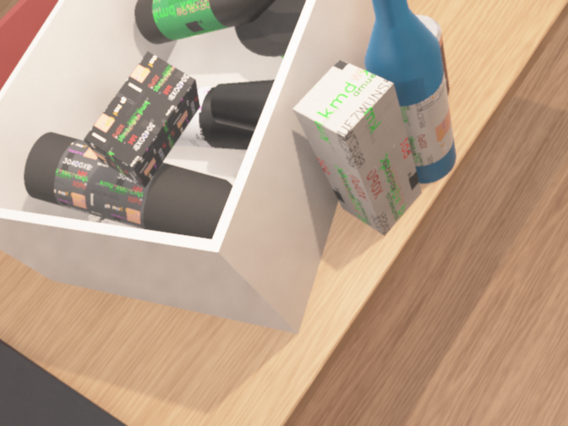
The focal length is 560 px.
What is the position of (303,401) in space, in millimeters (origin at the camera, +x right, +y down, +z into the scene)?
(21, 211, 630)

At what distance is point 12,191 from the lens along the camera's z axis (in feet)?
2.443

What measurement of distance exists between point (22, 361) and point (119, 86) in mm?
434

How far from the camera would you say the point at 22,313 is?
82.1 centimetres

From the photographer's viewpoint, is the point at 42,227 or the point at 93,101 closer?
the point at 42,227

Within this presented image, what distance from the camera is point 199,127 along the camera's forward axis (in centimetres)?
78.6

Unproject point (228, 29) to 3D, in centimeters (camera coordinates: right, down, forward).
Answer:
(-9.7, -32.1, 98.6)

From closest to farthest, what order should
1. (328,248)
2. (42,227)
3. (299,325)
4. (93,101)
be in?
(42,227)
(299,325)
(328,248)
(93,101)

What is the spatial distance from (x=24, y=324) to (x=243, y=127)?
429 mm

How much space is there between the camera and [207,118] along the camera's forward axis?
0.775 m

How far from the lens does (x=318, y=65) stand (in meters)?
0.630

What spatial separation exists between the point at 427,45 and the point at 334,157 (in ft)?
0.466

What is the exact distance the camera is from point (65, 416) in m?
0.697

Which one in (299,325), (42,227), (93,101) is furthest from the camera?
(93,101)

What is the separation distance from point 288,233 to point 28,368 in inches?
16.45

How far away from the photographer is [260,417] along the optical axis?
2.050ft

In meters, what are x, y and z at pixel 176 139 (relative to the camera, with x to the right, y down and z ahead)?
(-0.128, -0.088, 0.672)

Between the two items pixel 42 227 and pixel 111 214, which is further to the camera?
pixel 111 214

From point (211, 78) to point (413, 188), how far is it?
426 millimetres

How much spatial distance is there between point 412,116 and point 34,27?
76.0 cm

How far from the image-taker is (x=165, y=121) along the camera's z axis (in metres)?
0.605

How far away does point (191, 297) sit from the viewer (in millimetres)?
658
